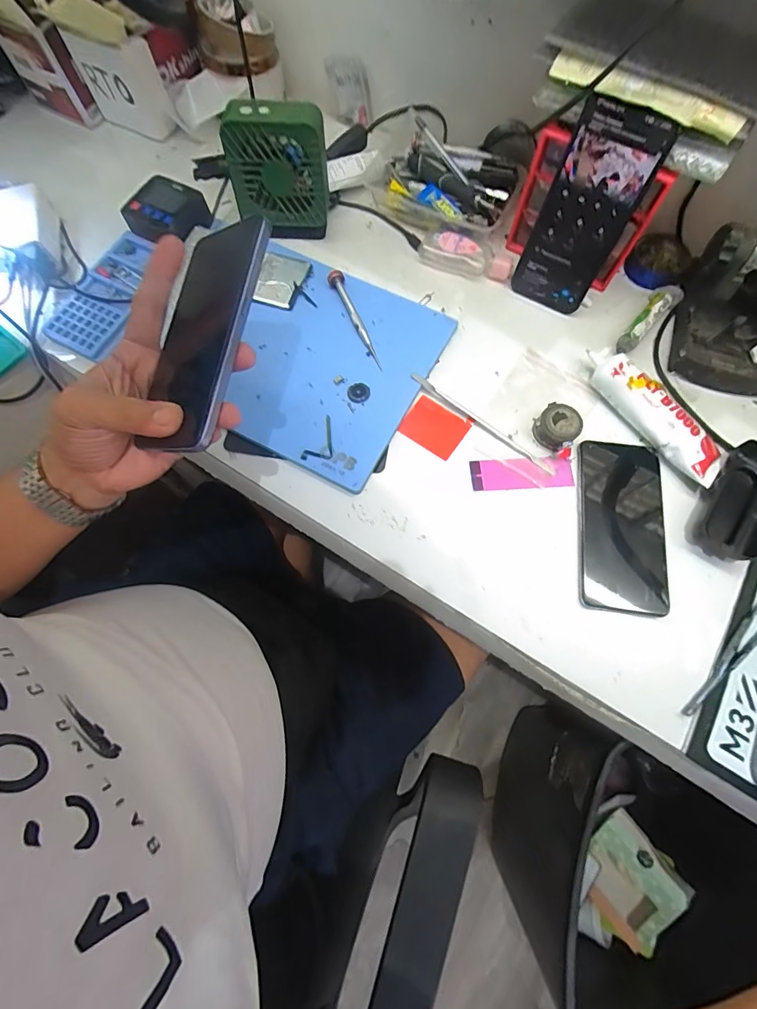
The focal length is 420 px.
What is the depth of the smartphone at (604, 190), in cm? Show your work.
Opposite edges: (638, 105), (548, 308)
Real size across the line of sight ~ 20.9 cm
Size in the image = sqrt((638 - 548)**2 + (308 - 105)**2) = 222 px
Distance from the camera = focal length * real size / size in the image = 420 * 20.9 / 222 = 39.5 cm
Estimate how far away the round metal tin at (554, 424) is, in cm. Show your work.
Opposite edges: (574, 408), (540, 445)
Real size across the line of sight ~ 4.8 cm
Size in the image = sqrt((574 - 540)**2 + (445 - 408)**2) = 50 px
Distance from the camera = focal length * real size / size in the image = 420 * 4.8 / 50 = 40.3 cm
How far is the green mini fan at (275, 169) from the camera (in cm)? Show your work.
Opposite edges: (274, 101), (275, 237)
Real size across the line of sight ~ 14.3 cm
Size in the image = sqrt((275 - 274)**2 + (237 - 101)**2) = 136 px
Distance from the camera = focal length * real size / size in the image = 420 * 14.3 / 136 = 44.2 cm
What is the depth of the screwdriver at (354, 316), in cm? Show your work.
Opposite edges: (337, 269), (380, 370)
Real size across the line of sight ~ 11.4 cm
Size in the image = sqrt((380 - 337)**2 + (370 - 269)**2) = 110 px
Distance from the camera = focal length * real size / size in the image = 420 * 11.4 / 110 = 43.5 cm
